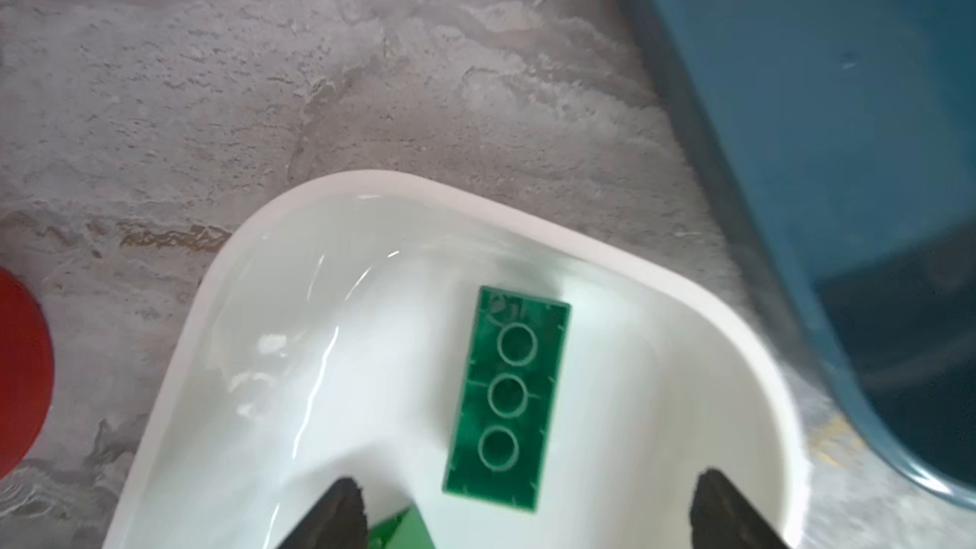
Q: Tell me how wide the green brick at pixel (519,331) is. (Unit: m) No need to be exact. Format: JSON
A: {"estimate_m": 0.03}
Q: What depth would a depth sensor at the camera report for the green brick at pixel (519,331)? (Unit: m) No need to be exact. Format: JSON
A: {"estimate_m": 0.17}
